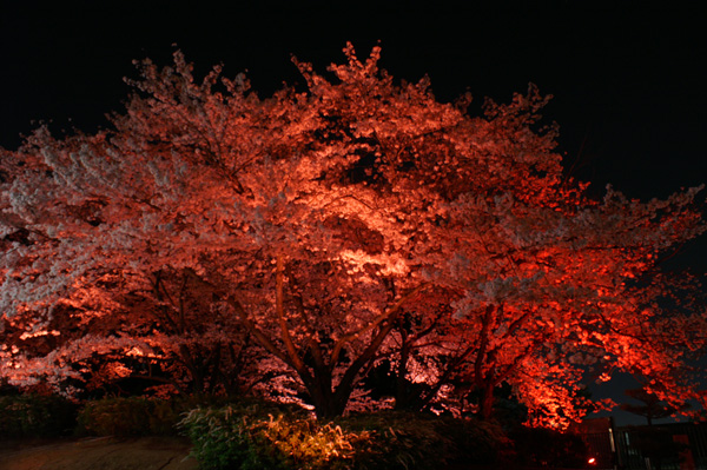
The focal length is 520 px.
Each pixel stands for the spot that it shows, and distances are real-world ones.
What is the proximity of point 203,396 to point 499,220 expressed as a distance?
6.92m

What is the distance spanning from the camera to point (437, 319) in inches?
568

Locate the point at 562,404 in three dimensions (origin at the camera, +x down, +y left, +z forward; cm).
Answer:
(499, -615, 1536)

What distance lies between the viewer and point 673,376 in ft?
37.6

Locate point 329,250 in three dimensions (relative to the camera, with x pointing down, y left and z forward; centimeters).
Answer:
(30, 47, 1016)

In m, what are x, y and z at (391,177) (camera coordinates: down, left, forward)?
(-1.28, -0.85, 11.57)

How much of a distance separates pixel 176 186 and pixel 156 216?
0.65 m

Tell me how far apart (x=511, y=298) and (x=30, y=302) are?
28.8ft

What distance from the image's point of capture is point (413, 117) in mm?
11281

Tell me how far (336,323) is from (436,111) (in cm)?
613

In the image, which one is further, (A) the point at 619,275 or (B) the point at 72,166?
(A) the point at 619,275

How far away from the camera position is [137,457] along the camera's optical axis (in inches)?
337

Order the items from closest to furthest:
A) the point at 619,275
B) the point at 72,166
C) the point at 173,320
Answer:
the point at 72,166, the point at 619,275, the point at 173,320

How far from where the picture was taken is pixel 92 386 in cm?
1647

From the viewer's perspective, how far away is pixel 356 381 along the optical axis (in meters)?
18.0

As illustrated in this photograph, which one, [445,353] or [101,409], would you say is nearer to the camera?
[101,409]

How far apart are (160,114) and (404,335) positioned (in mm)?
8467

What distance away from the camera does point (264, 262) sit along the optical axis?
12.9 m

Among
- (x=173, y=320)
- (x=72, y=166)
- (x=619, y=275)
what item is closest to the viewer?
(x=72, y=166)

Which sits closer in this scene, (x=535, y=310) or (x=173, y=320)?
(x=535, y=310)

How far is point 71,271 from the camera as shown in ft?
32.1

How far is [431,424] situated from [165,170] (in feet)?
22.5

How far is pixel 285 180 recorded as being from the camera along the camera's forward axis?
10188 mm
